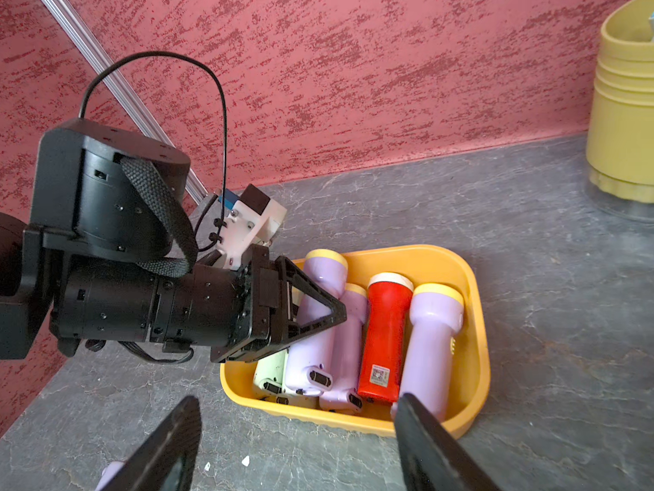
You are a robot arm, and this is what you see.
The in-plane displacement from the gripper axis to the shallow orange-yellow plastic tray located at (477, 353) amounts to 13.5 cm to the right and 7.2 cm down.
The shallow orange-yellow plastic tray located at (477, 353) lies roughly 18.1 cm from the fingertips.
